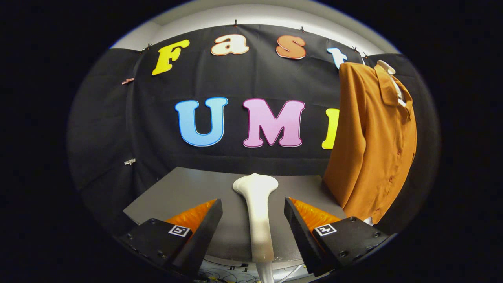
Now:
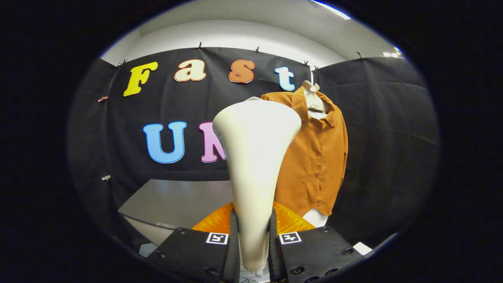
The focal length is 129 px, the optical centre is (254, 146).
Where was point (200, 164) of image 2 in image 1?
[242, 149]
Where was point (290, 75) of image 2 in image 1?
[344, 57]
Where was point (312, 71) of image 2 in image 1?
[362, 57]
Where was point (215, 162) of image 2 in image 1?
[261, 148]
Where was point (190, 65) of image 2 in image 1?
[228, 39]
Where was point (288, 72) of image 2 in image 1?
[341, 54]
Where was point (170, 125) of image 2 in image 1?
[208, 102]
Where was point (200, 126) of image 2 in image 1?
[245, 103]
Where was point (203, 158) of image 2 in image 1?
[246, 143]
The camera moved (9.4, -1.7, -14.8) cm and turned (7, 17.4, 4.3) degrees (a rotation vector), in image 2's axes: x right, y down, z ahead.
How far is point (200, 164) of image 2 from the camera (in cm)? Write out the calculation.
Match in image 1: (242, 149)
Lens distortion: small
Without the rotation = (242, 149) rotated by (-7, -17.4, -4.3) degrees = (201, 168)
Shift in y = 168 − 164 = 4 px, too small to triangulate
Depth ≈ 84.6 cm
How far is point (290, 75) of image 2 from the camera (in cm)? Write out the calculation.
Match in image 1: (344, 57)
Lens distortion: too large to triangulate
Depth ≈ 99.2 cm
